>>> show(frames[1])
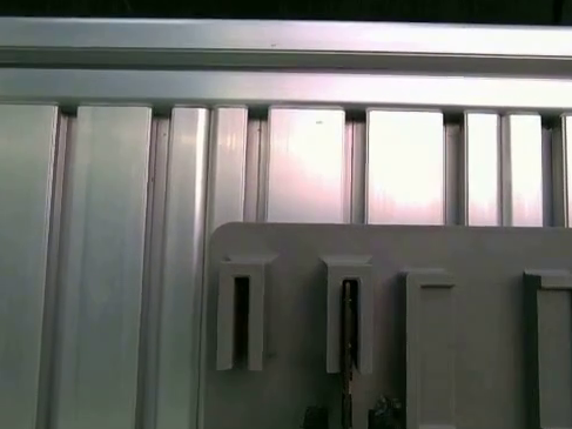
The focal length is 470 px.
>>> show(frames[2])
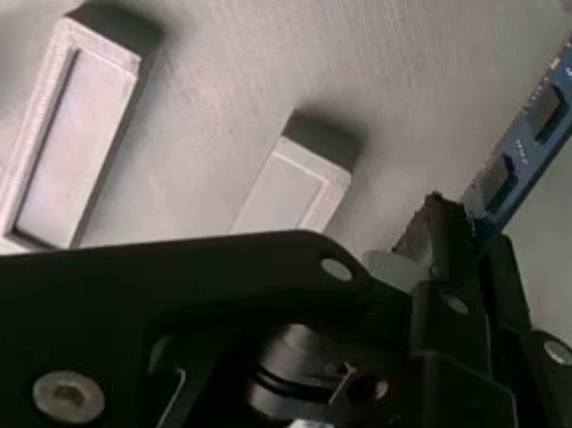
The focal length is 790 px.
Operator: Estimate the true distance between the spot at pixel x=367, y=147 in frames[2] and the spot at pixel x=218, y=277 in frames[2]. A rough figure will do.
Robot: 3 inches
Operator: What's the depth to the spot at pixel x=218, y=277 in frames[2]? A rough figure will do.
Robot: 4 inches
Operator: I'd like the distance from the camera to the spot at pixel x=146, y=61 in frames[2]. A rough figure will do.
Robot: 7 inches
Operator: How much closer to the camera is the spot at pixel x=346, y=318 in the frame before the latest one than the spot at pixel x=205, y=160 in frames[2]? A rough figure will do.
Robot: 1 inch
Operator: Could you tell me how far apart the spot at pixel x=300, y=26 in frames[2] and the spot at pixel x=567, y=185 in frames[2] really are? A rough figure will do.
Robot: 3 inches
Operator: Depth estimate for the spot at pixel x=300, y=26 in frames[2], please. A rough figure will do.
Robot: 7 inches
